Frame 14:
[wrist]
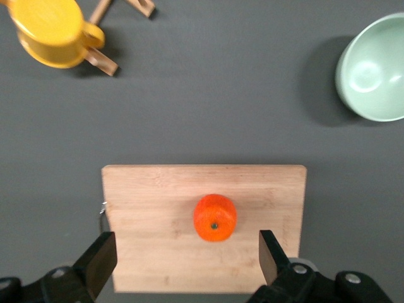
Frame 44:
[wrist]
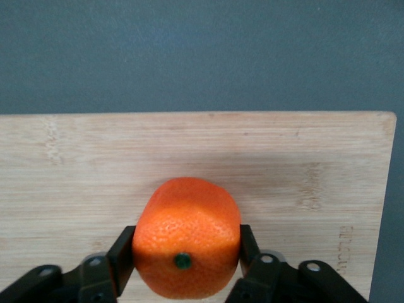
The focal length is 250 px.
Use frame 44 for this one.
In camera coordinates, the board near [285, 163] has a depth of 7 inches.
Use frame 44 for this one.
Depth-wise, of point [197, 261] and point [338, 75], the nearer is point [197, 261].
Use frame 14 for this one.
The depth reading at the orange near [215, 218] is 14 inches.
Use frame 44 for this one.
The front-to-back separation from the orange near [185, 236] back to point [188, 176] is 2 inches.
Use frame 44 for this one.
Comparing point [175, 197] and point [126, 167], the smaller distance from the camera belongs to point [175, 197].
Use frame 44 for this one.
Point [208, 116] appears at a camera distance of 7 inches.
